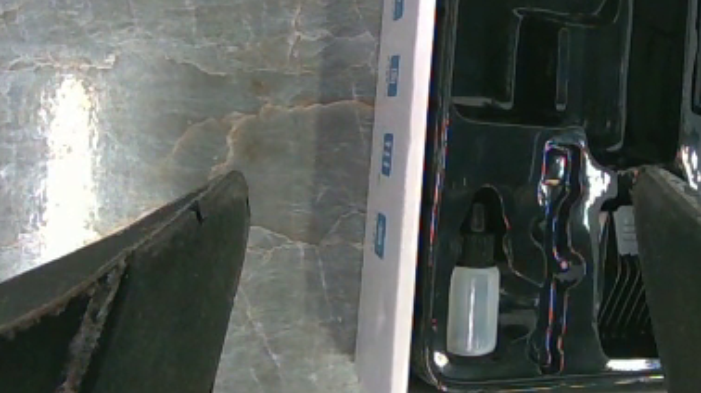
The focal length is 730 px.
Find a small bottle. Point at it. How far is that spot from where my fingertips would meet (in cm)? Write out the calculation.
Where the fingertips would meet: pixel (439, 190), depth ≈ 14.9 cm
Small bottle: pixel (471, 319), depth ≈ 25.7 cm
Forward = object depth - fingertip depth = 25.7 - 14.9 = 10.8 cm
Right of the fingertips ≈ 1.0 cm
Down from the fingertips ≈ 6.0 cm
Straight-line distance = sqrt(forward^2 + right^2 + down^2) = sqrt(10.8^2 + 1.0^2 + 6.0^2) = 12.4 cm
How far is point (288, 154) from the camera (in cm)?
28.9
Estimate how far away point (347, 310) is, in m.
0.30
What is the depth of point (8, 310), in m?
0.08
